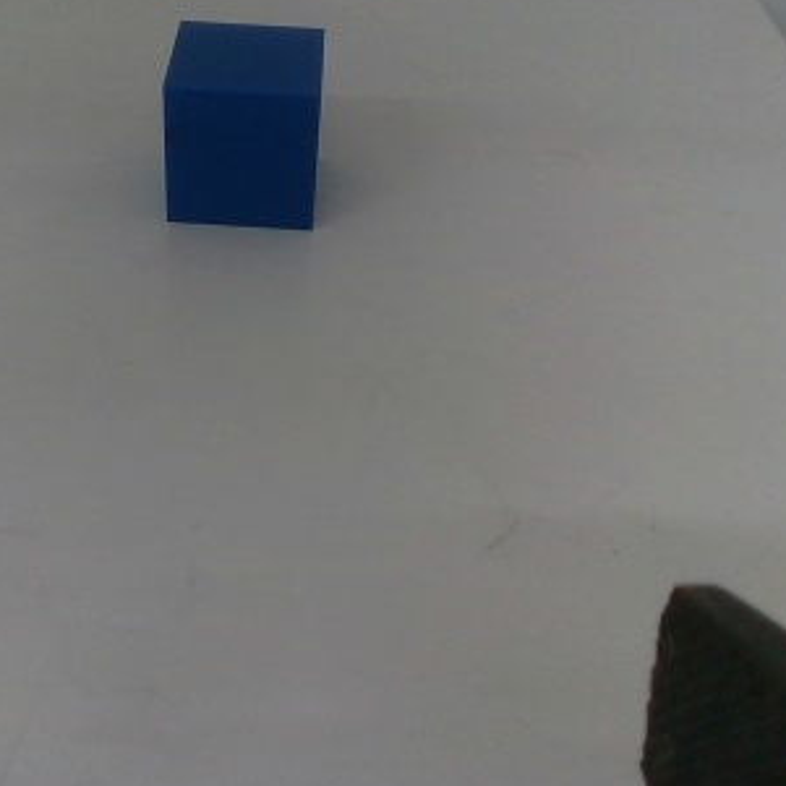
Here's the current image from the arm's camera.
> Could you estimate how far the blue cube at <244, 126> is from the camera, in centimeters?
Roughly 38.5cm.
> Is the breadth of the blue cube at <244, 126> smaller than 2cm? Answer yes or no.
No.
